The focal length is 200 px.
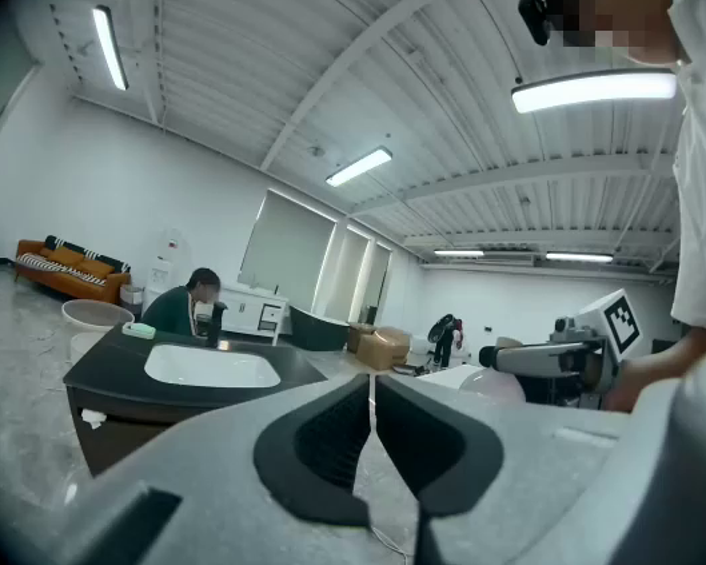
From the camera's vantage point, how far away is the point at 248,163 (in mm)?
2867

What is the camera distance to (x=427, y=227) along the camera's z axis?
4183mm

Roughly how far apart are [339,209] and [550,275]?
502.6 cm

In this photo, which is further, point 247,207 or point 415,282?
point 415,282

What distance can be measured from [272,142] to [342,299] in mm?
3390

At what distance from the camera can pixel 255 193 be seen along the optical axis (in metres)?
3.248

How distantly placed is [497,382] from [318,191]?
4033 mm

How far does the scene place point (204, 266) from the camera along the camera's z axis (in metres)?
2.872

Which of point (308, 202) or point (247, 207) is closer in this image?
point (247, 207)

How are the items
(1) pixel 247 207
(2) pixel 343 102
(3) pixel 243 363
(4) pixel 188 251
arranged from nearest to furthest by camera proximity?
(3) pixel 243 363
(2) pixel 343 102
(4) pixel 188 251
(1) pixel 247 207

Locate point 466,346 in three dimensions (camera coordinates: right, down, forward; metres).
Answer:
(2.849, 1.656, 4.514)

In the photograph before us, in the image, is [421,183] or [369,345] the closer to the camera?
[421,183]

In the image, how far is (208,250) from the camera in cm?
289.1

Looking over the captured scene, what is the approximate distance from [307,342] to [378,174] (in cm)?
296.6

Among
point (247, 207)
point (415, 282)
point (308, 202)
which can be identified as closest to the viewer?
point (247, 207)

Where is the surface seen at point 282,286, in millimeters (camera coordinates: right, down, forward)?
(-1348, 78, 3767)

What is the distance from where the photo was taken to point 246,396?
51.4cm

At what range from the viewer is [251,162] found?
9.458 feet

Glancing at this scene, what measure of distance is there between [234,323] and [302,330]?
3.678ft

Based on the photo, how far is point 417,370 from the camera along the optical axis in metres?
3.094

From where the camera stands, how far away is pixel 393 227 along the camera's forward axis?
4763 millimetres

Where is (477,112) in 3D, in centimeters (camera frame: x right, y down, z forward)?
(109.7, -155.9, 128.9)

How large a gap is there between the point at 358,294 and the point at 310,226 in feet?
6.400
